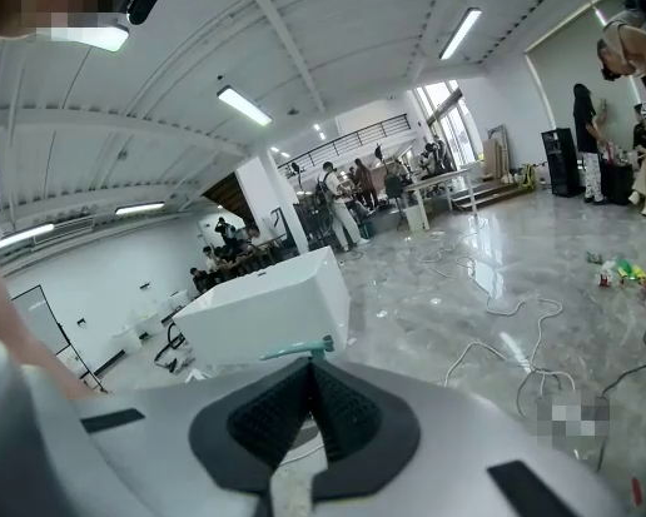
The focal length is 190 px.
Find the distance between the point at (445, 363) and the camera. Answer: 0.83 meters
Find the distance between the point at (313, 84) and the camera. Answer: 2.23 meters
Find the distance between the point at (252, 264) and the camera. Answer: 4.15 meters
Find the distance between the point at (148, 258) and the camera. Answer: 3.67 meters
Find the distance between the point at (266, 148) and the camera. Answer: 3.64 meters
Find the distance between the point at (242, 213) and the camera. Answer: 4.74 meters
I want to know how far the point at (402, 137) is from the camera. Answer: 6.46 meters
